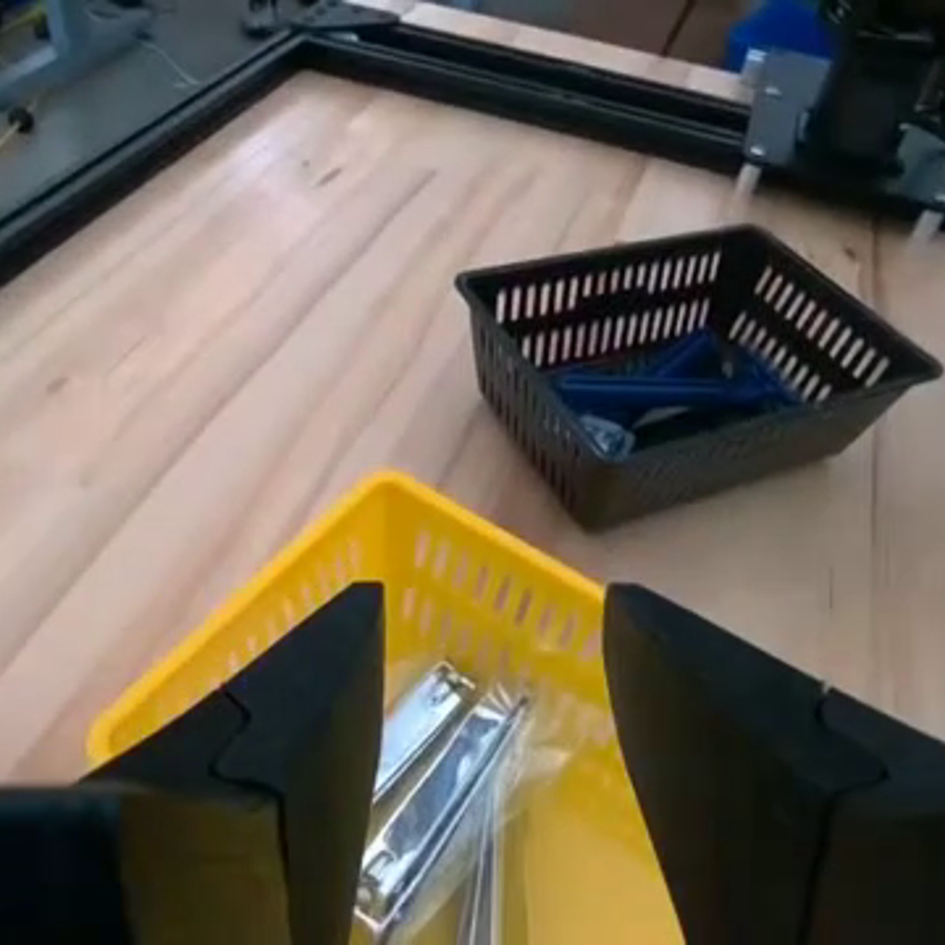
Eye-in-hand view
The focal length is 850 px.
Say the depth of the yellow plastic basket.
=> roughly 24 centimeters
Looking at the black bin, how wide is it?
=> roughly 16 centimeters
